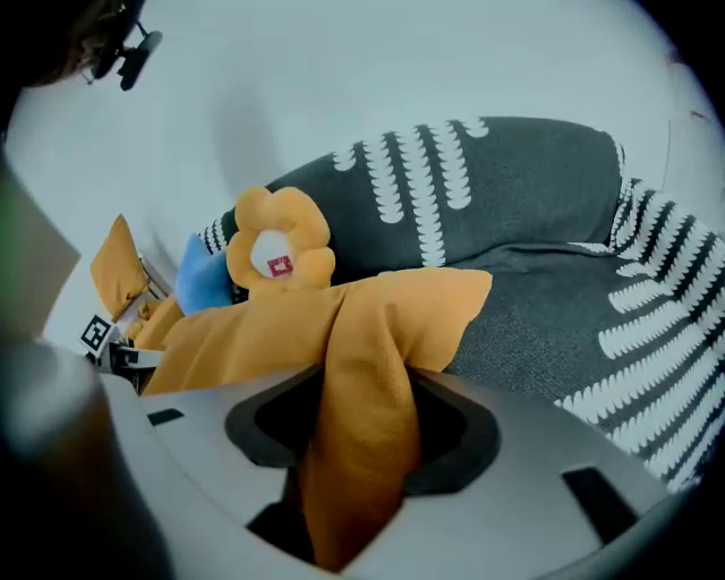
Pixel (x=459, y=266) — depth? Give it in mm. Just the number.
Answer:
325
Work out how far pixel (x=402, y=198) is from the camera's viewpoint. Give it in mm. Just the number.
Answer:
302
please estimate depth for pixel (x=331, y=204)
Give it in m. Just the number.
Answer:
0.338
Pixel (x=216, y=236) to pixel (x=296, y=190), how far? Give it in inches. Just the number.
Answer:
15.0
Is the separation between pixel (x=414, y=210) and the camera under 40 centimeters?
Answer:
yep
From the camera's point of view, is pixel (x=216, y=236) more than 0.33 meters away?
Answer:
yep
